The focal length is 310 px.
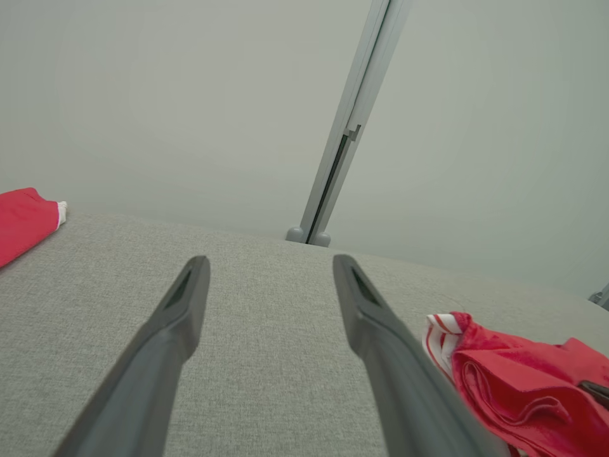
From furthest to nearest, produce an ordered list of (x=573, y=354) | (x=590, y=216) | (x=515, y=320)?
(x=590, y=216) → (x=515, y=320) → (x=573, y=354)

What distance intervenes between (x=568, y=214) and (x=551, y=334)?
2.080 feet

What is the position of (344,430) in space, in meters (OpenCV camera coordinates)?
(0.027, 0.132, 0.198)

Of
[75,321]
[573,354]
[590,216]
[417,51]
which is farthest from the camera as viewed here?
[590,216]

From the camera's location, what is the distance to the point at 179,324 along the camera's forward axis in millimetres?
75

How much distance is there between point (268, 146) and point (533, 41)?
1.890 feet

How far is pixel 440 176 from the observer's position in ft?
2.49

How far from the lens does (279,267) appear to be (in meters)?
0.35

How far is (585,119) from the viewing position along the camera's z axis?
0.75m

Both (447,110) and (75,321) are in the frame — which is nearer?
(75,321)

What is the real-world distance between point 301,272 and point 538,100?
70.7 cm

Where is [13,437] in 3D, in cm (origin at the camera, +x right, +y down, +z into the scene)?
(-15.0, 10.8, 13.6)

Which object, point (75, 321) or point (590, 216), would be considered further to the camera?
point (590, 216)

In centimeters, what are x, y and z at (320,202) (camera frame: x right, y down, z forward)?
(3.9, -6.1, 75.9)

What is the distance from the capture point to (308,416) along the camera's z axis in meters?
0.20

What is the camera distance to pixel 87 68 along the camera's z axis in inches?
20.96

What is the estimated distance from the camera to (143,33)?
20.77 inches

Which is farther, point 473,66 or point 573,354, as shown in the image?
point 473,66

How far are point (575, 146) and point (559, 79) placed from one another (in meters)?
0.18

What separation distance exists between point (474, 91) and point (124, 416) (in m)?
0.81

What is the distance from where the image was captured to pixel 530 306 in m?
0.47

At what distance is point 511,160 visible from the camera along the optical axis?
2.523 feet

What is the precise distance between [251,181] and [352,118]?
0.25 m
